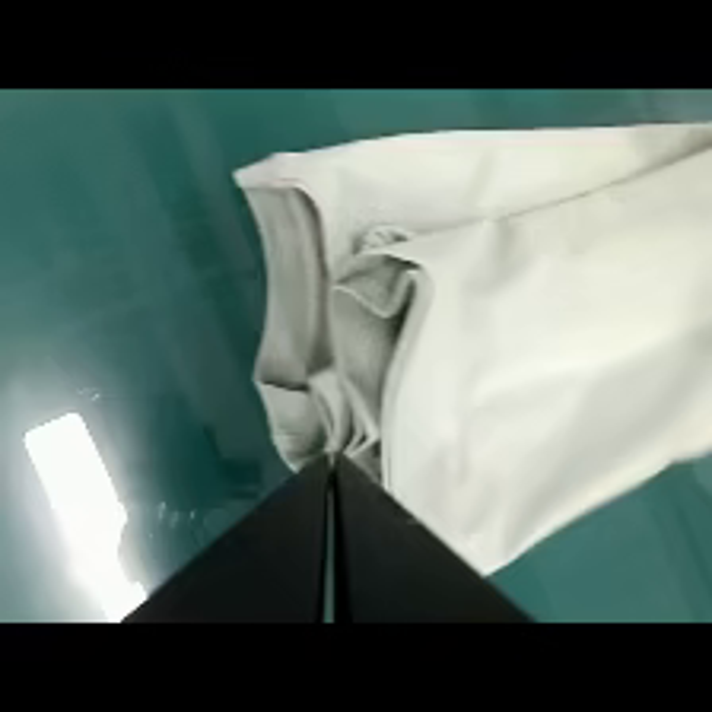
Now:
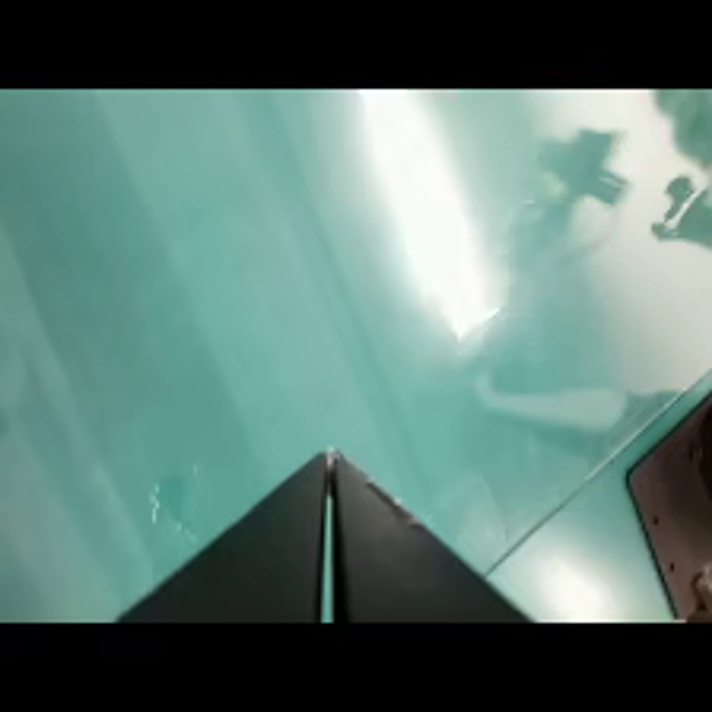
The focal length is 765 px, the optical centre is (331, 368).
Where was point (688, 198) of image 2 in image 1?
out of view
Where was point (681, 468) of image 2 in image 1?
out of view
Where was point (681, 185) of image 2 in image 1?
out of view
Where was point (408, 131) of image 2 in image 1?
out of view
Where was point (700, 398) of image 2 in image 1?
out of view
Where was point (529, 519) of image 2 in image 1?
out of view
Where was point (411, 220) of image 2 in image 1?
out of view
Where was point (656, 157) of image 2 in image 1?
out of view
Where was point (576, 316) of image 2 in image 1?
out of view
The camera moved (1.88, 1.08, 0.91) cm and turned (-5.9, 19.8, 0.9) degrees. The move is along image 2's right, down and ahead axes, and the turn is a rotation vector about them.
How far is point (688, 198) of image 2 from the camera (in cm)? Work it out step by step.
Match in image 1: out of view, so can't triangulate
Estimated depth ≈ 75.4 cm
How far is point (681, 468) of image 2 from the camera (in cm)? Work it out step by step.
Match in image 1: out of view, so can't triangulate
Estimated depth ≈ 73.8 cm
